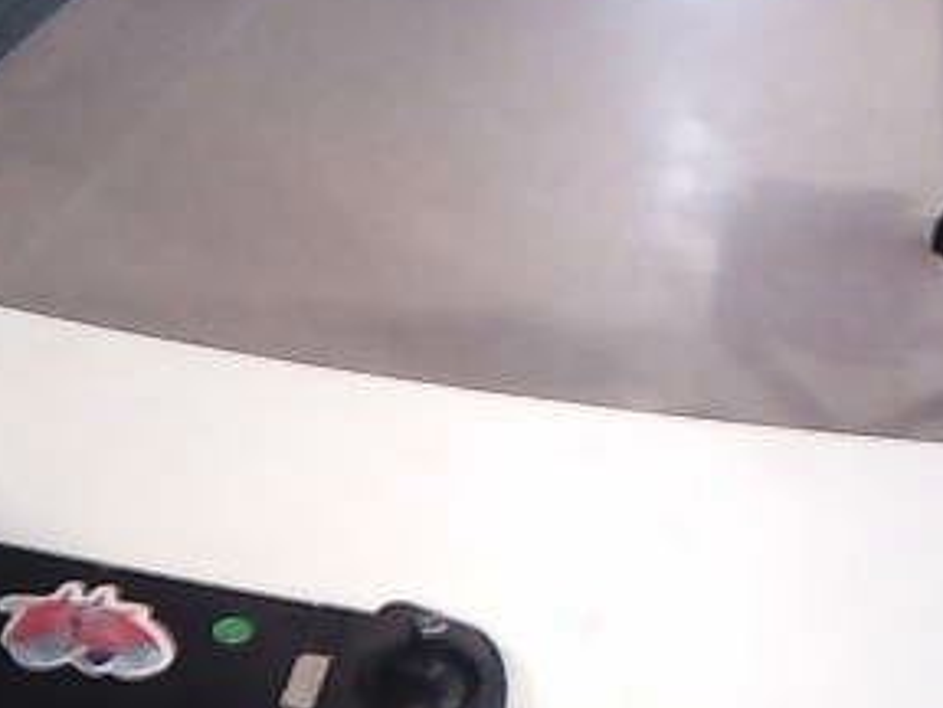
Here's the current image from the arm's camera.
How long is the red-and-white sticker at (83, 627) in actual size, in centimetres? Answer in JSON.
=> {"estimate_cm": 4.4}
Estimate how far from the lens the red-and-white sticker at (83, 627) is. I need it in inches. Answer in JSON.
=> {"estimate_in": 15.4}
